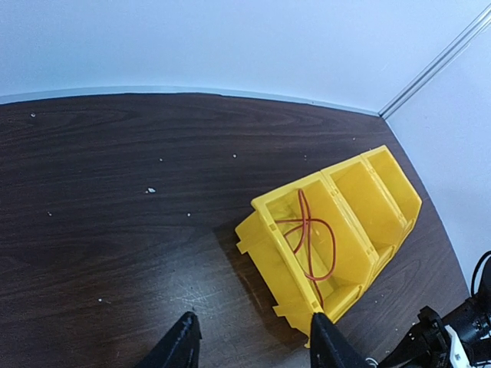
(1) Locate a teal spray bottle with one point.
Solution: No teal spray bottle in view, so I can't say.
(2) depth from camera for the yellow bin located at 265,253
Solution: 11.1 inches
